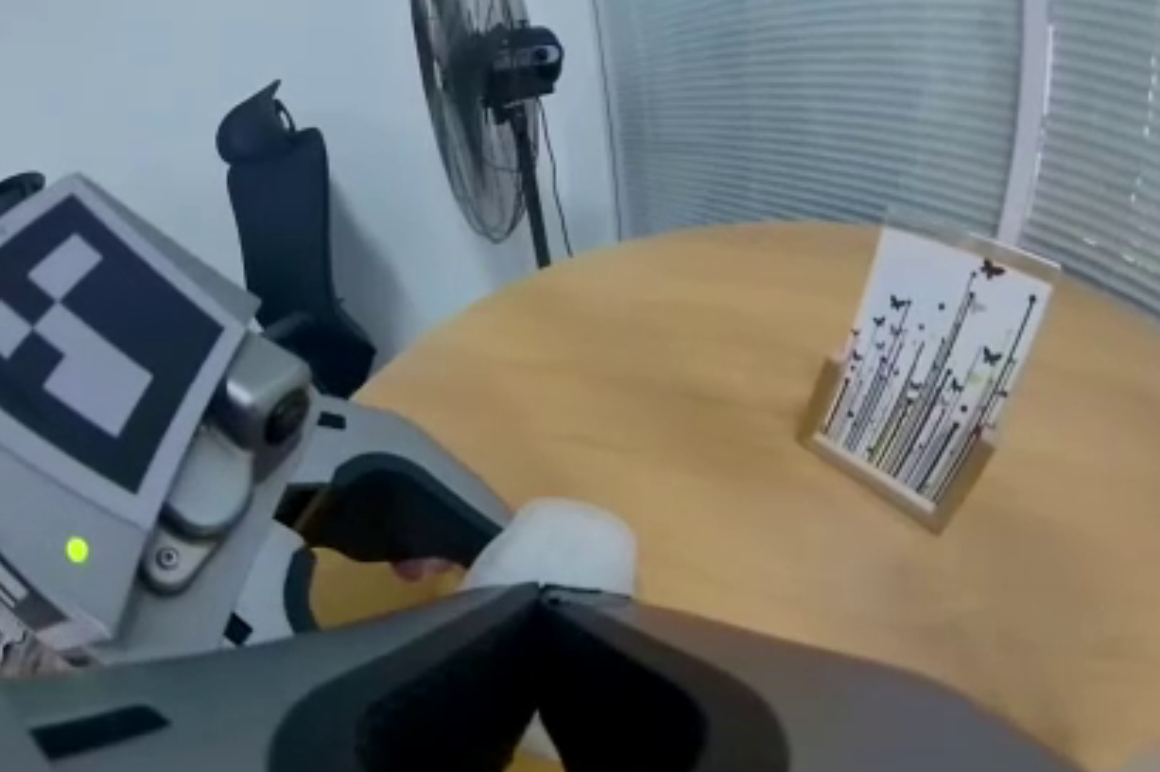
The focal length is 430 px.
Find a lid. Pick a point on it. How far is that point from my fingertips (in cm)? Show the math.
Where the fingertips would meet: pixel (511, 576), depth ≈ 10.7 cm
Lid: pixel (562, 552), depth ≈ 14.0 cm
Ahead = object depth - fingertip depth = 14.0 - 10.7 = 3.3 cm
Right of the fingertips ≈ 1.6 cm
Down from the fingertips ≈ 0.7 cm
Distance = sqrt(ahead^2 + right^2 + down^2) = sqrt(3.3^2 + 1.6^2 + 0.7^2) = 3.7 cm
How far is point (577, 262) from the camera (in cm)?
55.9
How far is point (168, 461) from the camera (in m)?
0.074
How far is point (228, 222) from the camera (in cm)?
116.5
